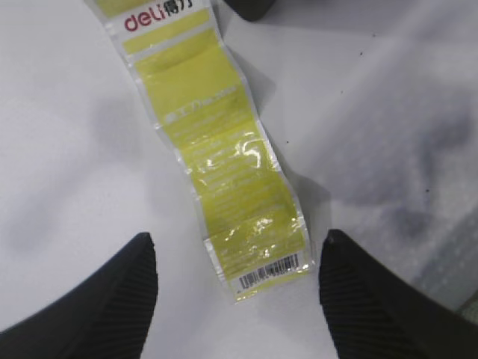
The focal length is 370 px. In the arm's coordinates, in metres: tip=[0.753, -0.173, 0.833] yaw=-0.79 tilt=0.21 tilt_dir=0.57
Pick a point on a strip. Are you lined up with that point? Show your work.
Strip: pixel (225, 165)
Going straight down, the gripper lands at: (232, 213)
Gap right in the picture ≈ -0.002 m
Gap up in the picture ≈ 0.019 m
Picture right, in the arm's axes = (cos(yaw), sin(yaw)) = (cos(-0.79), sin(-0.79)) = (0.704, -0.710)
Picture up, in the arm's axes = (-sin(yaw), cos(yaw)) = (0.710, 0.704)
Move = gap right · picture right + gap up · picture up = -0.002 · (0.704, -0.710) + 0.019 · (0.710, 0.704) = (0.012, 0.015) m
Target = tip + move = (0.753, -0.173) + (0.012, 0.015) = (0.765, -0.158) m
Length of the move = √(0.012² + 0.015²) = 0.019 m
Lined up (within 0.02 m)? 0.019 < 0.02, so yes
